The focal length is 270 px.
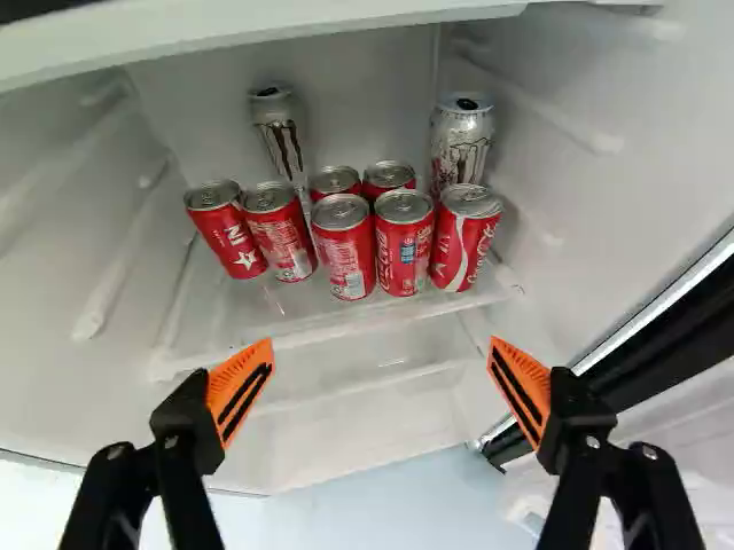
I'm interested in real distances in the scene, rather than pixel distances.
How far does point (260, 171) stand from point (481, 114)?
31.3cm

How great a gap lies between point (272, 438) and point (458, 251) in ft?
1.75

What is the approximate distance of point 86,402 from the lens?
198 mm

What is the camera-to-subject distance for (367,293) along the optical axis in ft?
1.00

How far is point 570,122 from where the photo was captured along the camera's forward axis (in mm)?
202

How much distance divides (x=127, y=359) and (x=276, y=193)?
20.4cm

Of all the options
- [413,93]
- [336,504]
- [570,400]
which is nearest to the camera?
[570,400]

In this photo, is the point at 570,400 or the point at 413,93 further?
the point at 413,93

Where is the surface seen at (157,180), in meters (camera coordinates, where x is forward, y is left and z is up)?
(0.330, 0.269, 0.129)

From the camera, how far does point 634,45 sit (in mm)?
150

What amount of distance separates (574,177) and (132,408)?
41.9 cm

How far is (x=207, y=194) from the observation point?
276mm

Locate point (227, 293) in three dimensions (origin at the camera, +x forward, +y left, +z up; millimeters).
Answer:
(370, 204, -10)

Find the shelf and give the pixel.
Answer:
(288, 330)

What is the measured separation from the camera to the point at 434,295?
1.008ft

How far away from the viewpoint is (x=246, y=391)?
14.8 centimetres

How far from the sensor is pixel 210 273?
373 mm
